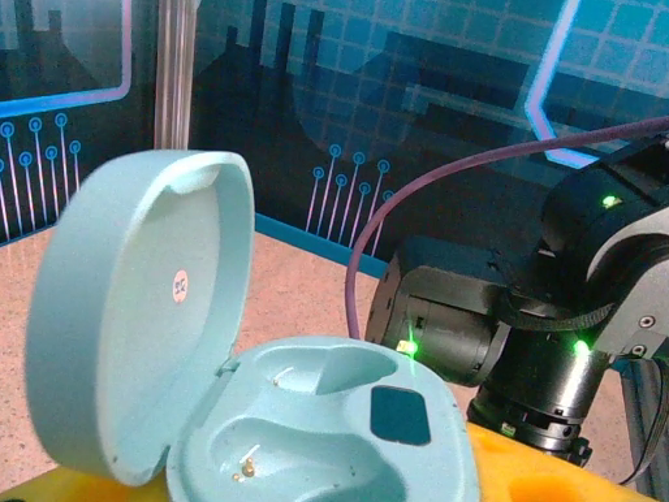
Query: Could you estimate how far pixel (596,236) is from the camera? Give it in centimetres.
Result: 22.5 centimetres
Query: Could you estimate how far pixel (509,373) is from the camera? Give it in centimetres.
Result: 26.8 centimetres
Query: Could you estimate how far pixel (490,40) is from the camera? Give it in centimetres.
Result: 59.2 centimetres
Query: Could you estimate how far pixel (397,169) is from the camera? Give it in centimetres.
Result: 69.1 centimetres
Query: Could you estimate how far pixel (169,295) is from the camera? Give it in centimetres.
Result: 7.9 centimetres
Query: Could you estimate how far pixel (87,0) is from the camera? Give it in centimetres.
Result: 60.2 centimetres
